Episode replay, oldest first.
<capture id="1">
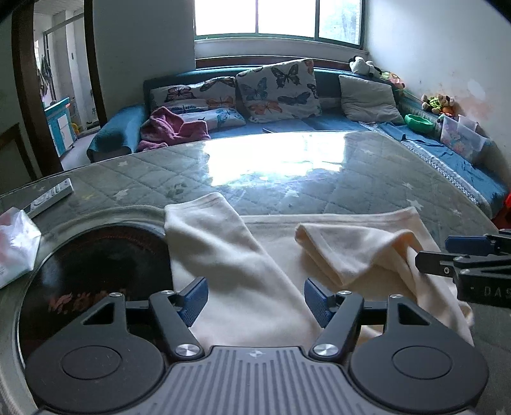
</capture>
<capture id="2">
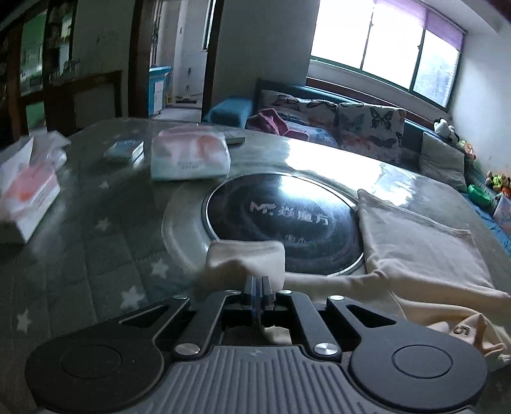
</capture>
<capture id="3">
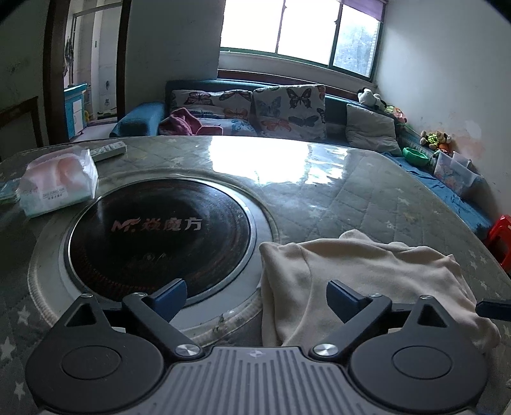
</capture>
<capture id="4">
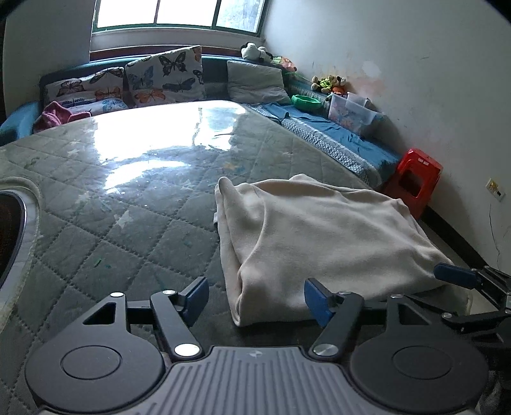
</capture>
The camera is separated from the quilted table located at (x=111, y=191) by 233 mm.
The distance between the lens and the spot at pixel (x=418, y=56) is 1180 mm.
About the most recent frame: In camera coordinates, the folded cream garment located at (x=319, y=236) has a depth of 212 mm.
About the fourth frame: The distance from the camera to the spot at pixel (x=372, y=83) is 1616 mm.
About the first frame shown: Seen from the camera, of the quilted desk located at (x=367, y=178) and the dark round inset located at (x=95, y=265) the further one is the quilted desk.
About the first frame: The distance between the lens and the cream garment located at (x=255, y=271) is 204 mm.
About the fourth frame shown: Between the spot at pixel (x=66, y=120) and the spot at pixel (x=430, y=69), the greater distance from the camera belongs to the spot at pixel (x=430, y=69).
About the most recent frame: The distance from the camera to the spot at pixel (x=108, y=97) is 1209 mm.
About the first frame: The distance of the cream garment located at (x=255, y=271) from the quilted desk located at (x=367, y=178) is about 250 mm.
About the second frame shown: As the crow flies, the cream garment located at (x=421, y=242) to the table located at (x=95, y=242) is 449 mm.
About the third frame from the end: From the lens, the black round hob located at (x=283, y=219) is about 312 mm away.
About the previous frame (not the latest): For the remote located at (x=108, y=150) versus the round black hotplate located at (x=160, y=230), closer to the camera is the round black hotplate.
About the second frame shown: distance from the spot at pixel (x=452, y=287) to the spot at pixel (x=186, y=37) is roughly 4700 mm
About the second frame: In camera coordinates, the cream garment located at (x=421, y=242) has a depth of 308 mm.
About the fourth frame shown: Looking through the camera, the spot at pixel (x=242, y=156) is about 349 mm away.
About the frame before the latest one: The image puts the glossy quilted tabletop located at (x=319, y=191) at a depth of 378 mm.
